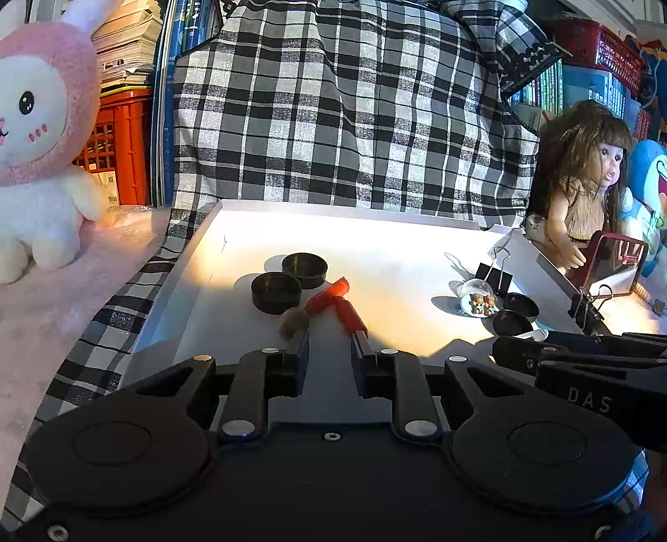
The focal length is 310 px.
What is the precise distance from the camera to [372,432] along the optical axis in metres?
0.059

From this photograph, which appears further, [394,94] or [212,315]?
[394,94]

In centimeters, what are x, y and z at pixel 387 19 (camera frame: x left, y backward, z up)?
(-6.1, -26.0, 26.3)

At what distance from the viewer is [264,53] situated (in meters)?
0.240

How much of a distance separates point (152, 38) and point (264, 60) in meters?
0.137

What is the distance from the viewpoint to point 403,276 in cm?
24.8

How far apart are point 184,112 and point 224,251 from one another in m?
0.135

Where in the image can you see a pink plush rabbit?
(38, 146)

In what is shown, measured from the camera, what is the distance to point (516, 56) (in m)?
0.236

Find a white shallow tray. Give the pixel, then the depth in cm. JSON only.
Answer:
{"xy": [374, 234], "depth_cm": 28.1}

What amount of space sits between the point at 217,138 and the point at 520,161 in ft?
1.060

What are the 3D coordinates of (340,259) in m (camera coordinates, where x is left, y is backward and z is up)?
(-0.008, -0.255, 0.001)

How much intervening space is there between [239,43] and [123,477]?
1.037 feet

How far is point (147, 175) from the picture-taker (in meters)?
0.306

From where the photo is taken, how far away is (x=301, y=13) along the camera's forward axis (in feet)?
0.768

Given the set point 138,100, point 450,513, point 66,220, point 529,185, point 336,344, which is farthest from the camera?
point 529,185

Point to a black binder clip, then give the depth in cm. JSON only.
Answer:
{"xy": [495, 273], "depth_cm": 24.7}

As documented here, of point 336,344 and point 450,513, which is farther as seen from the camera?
point 336,344

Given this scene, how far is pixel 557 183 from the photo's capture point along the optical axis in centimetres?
30.6

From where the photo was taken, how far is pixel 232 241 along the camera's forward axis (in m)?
0.251
